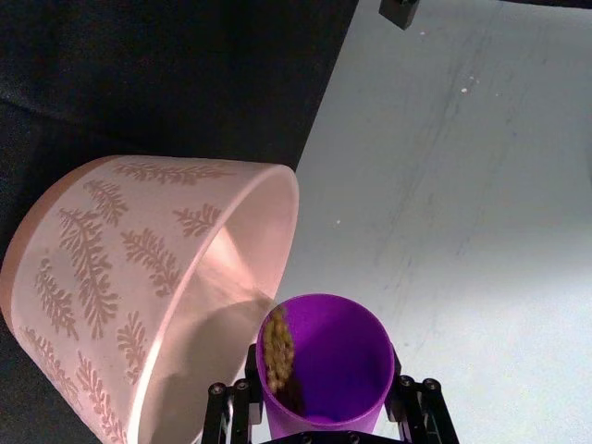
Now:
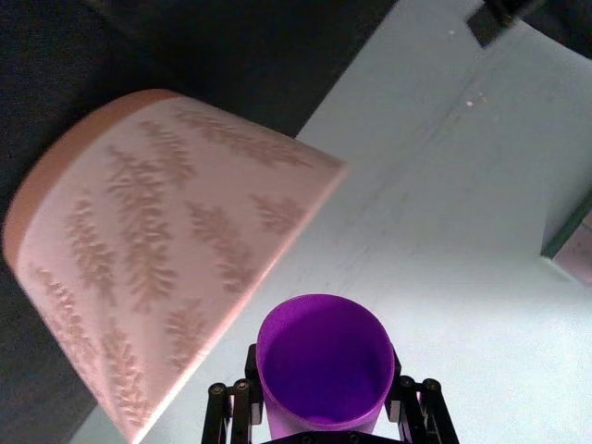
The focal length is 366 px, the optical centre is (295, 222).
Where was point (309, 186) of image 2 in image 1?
[226, 190]
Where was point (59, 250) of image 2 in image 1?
[34, 306]
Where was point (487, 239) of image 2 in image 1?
[533, 214]
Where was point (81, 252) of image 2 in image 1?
[49, 302]
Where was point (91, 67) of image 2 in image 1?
[33, 151]
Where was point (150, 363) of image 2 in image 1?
[112, 382]
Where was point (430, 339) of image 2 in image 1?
[509, 336]
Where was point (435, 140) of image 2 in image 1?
[442, 134]
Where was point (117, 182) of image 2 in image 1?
[67, 236]
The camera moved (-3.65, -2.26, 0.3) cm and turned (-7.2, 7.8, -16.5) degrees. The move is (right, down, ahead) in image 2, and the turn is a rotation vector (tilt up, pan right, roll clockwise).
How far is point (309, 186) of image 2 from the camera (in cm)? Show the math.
In image 1: (226, 190)
Lens distortion: small
Without the rotation = (226, 190) rotated by (7.2, -7.8, 16.5) degrees = (191, 115)
Shift in x = 191 − 309 = -118 px
Pixels from centre = 191 − 295 = -104 px
Depth = (focal length × move right − pixels from centre × move ahead) / shift = (366 × (-3.65) − (-104) × 0.3) / (-118) = (-1335.9 − (-31.2)) / (-118) = -1304.7 / (-118) = 11.1 cm
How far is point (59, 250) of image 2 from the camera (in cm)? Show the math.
In image 1: (34, 306)
Lens distortion: small
Without the rotation = (34, 306) rotated by (7.2, -7.8, 16.5) degrees = (-55, 173)
Shift in x = -55 − 59 = -114 px
Pixels from centre = -55 − 295 = -350 px
Depth = (focal length × move right − pixels from centre × move ahead) / shift = (366 × (-3.65) − (-350) × 0.3) / (-114) = (-1335.9 − (-105)) / (-114) = -1230.9 / (-114) = 10.8 cm
